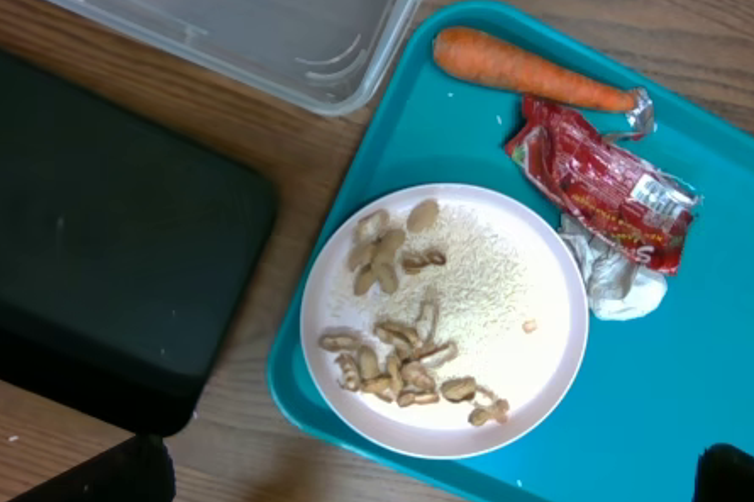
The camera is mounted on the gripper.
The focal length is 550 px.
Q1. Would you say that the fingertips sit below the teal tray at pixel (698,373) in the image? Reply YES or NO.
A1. YES.

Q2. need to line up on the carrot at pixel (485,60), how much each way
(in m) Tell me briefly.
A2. Approximately 0.029 m to the right and 0.042 m up.

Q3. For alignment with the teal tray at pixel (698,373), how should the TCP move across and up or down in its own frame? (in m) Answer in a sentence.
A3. The sideways and vertical offset from the gripper's axis to the teal tray at pixel (698,373) is 0.190 m to the right and 0.167 m down.

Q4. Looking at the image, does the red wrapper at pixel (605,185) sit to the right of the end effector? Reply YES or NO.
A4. YES.

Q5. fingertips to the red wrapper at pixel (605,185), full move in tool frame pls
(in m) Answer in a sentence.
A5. Measured from the fingertips in the gripper's own frame, the red wrapper at pixel (605,185) lies 0.107 m to the right, 0.032 m down and 0.264 m forward.

